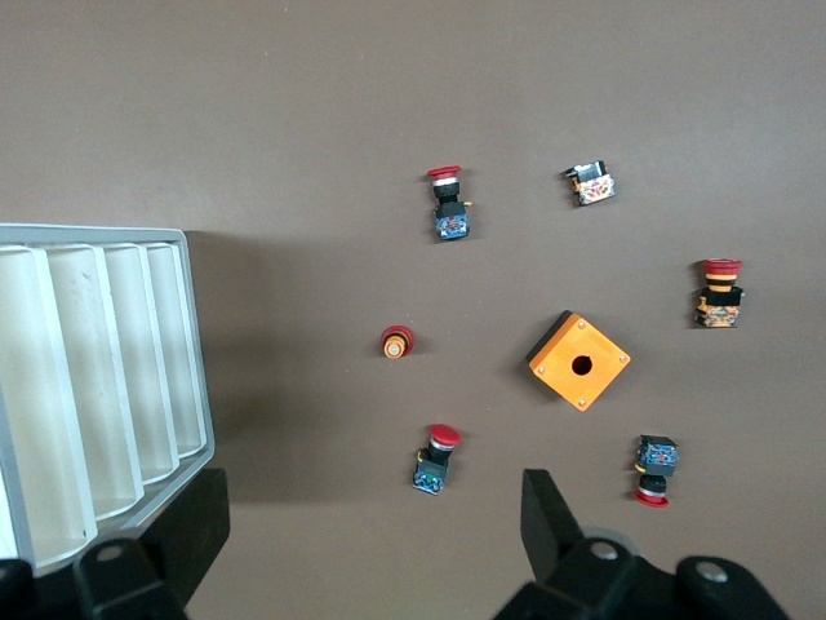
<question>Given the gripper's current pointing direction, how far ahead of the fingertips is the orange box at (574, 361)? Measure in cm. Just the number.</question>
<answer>37.1</answer>
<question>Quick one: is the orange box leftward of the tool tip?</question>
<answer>No.</answer>
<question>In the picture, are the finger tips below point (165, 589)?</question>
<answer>No.</answer>
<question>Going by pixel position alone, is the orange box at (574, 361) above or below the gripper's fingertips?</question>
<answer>Above.</answer>
